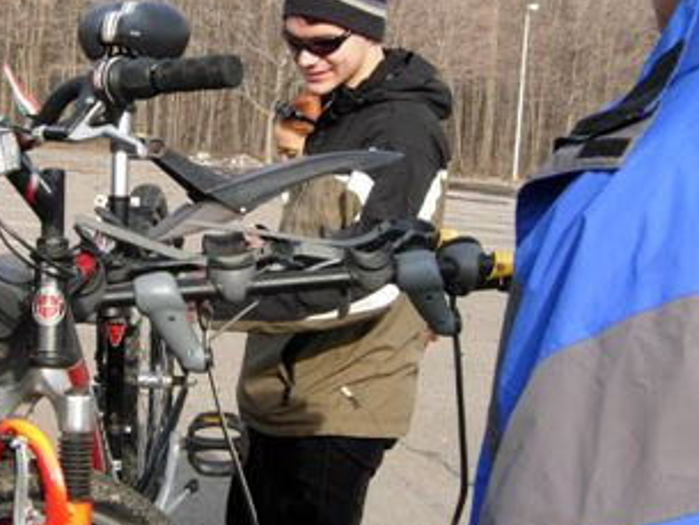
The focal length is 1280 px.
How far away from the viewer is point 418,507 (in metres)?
5.65

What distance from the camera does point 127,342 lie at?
2.94 meters

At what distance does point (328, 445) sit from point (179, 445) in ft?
1.16

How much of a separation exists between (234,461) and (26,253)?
0.65 m

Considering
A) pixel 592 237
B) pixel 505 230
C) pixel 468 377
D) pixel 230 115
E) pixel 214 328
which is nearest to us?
pixel 592 237

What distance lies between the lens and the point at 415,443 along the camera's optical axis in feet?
21.8

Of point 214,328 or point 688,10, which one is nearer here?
point 688,10

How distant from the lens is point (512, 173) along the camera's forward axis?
42.8m

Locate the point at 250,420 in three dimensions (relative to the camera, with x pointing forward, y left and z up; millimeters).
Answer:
(3109, 239, -380)

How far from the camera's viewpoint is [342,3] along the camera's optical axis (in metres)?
3.10

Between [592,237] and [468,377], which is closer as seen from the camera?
[592,237]

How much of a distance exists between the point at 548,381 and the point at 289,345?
187 cm

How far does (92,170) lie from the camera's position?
23.5 meters

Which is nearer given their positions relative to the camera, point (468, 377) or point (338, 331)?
point (338, 331)

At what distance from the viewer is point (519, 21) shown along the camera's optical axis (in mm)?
44016

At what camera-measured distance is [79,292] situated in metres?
2.18

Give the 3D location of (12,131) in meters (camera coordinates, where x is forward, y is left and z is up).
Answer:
(2.13, 0.57, 0.22)

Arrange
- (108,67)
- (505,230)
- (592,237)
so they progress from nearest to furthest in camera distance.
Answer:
(592,237) → (108,67) → (505,230)

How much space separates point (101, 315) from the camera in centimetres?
224

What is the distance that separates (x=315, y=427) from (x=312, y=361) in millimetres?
152

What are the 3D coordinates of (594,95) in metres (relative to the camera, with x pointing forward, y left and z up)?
(46.03, -8.63, 5.94)

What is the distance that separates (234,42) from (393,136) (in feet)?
115

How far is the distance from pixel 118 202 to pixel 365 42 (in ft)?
3.26
